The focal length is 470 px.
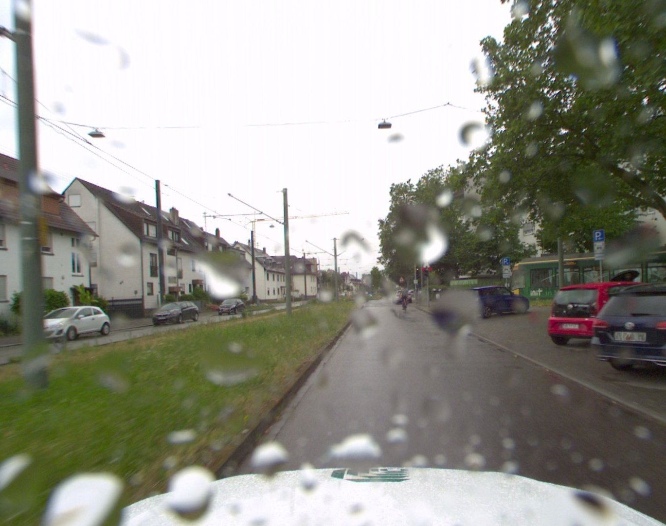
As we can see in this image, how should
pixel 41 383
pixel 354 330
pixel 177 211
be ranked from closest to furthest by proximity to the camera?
pixel 41 383 → pixel 354 330 → pixel 177 211

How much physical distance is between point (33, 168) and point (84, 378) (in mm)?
3136

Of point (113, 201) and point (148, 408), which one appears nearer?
point (148, 408)

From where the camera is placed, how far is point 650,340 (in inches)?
260

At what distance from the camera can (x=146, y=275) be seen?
44297 millimetres

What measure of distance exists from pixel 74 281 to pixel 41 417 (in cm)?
3229

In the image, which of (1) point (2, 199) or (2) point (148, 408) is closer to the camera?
(2) point (148, 408)

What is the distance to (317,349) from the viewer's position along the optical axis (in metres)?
11.2

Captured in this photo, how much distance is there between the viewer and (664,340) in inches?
253

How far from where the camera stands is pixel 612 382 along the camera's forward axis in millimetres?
6914

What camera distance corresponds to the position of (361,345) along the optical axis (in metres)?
13.2

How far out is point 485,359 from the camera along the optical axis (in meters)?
9.89

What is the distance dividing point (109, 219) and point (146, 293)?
7.21 m

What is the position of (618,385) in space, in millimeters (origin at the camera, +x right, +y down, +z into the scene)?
(4258, 1802, 6680)

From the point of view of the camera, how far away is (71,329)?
2106 cm

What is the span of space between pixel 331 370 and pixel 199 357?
2414mm

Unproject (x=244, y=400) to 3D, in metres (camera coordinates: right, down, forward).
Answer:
(-1.07, 1.68, 5.82)

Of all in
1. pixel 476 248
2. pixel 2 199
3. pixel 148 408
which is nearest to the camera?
pixel 148 408

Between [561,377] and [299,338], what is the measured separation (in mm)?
6340

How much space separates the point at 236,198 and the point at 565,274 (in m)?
20.1

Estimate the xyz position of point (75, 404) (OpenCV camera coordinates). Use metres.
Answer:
(-3.13, 1.72, 5.91)

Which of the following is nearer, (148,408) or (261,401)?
(148,408)

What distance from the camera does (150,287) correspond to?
45516 millimetres
